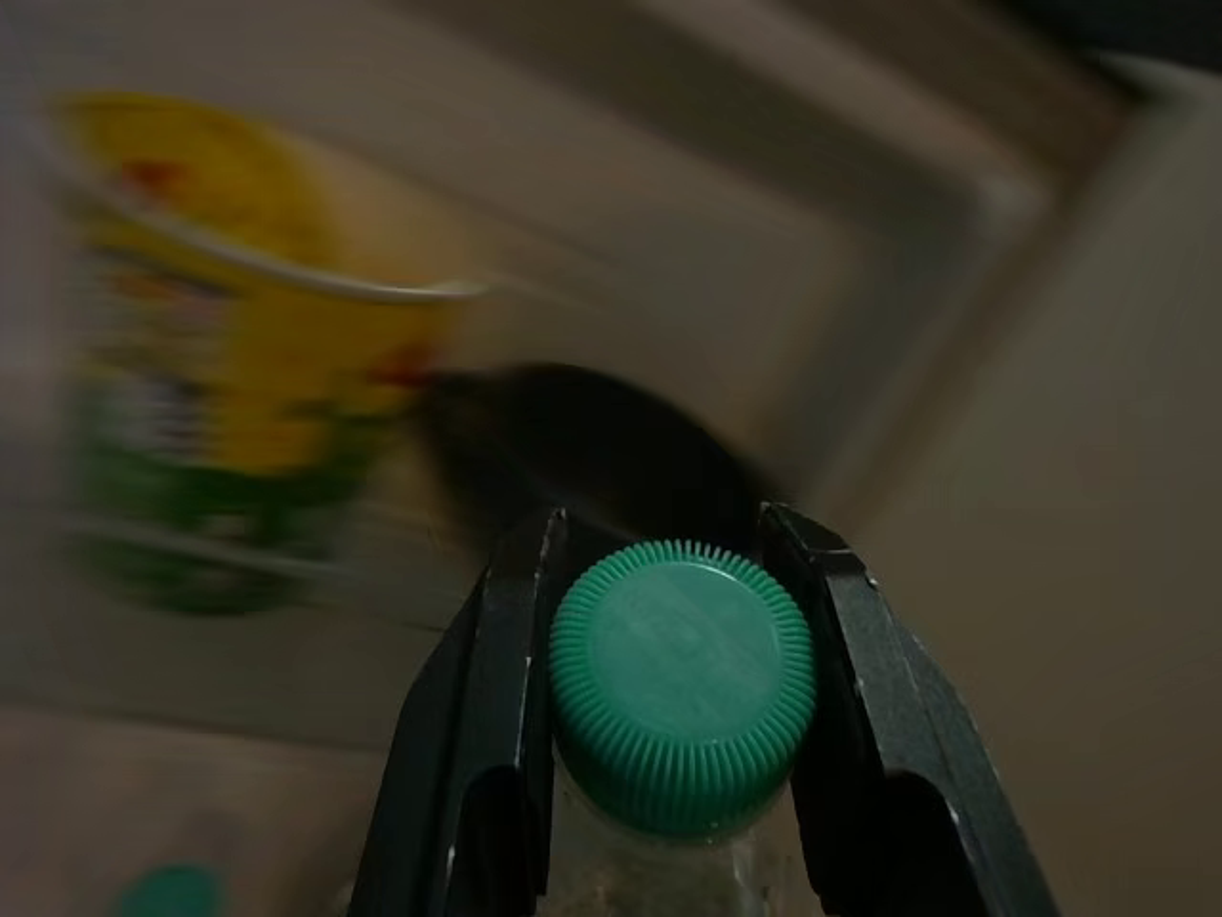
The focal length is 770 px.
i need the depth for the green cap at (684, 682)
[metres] 0.07
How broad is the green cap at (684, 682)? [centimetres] 3
